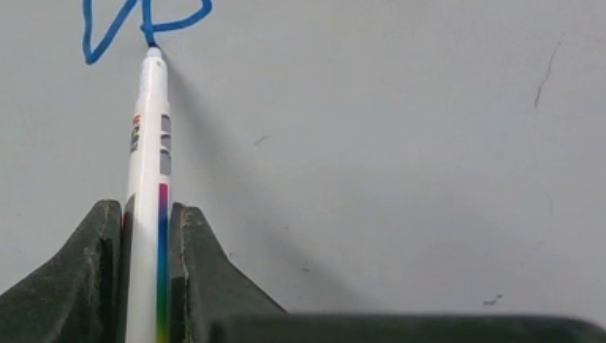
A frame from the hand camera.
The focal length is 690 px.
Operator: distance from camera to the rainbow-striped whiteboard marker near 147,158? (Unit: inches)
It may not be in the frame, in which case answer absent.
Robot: ~6.0 inches.
